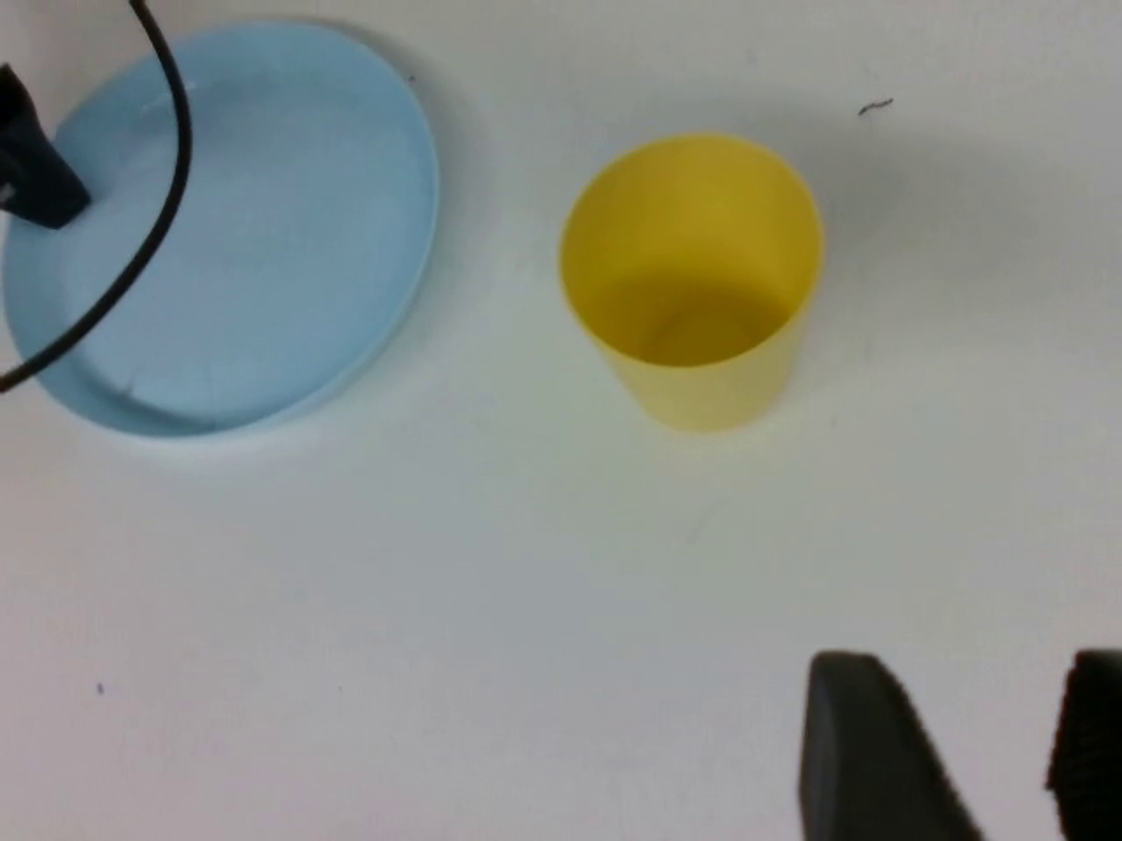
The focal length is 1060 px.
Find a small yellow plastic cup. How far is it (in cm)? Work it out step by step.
Position in the image: (695, 240)
Endpoints: (647, 408), (726, 135)
Size in pixels = sqrt((726 - 647)**2 + (408 - 135)**2) = 284 px
Actual size ~ 9.4 cm
Depth = focal length * actual size / size in pixels = 1060 * 9.4 / 284 = 35.1 cm
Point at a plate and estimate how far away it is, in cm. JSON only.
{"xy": [283, 279], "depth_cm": 45.7}
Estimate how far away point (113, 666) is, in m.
0.416
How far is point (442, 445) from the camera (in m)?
0.414
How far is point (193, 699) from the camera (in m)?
0.402
